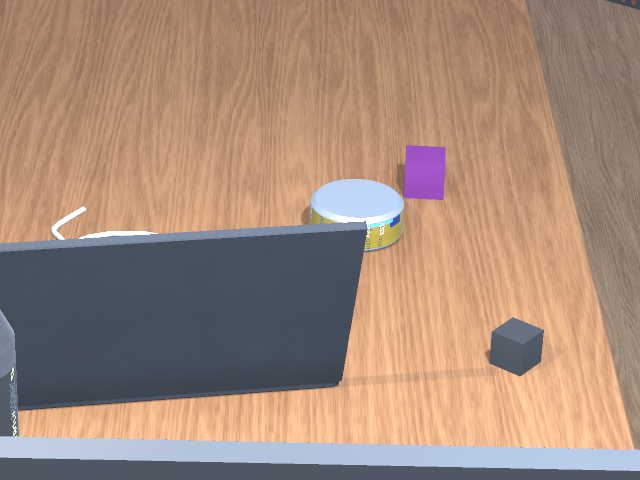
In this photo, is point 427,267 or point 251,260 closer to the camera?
point 251,260

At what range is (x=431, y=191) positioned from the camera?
2.034 m

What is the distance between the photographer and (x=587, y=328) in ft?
6.029

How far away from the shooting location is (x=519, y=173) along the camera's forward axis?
2092mm

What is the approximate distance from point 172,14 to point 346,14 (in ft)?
0.641

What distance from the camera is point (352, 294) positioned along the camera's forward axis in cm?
165.5

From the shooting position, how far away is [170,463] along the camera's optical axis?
1.136 metres

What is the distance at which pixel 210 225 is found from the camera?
1.979 meters

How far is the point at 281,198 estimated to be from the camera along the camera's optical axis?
2.030 meters

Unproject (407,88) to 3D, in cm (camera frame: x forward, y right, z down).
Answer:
(225.9, 9.1, -15.8)

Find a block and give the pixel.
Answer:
[516, 346]

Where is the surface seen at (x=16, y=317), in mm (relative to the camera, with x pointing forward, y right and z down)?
(1610, -226, 58)

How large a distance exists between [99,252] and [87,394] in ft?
0.562

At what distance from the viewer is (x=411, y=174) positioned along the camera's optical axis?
2.027 meters

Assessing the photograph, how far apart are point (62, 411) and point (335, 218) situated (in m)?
0.351

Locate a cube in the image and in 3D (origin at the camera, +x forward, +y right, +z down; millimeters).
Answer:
(424, 172), at (2025, 98, -63)

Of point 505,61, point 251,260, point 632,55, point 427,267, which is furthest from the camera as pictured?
point 632,55

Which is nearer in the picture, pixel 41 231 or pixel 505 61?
pixel 41 231

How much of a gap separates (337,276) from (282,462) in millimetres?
507
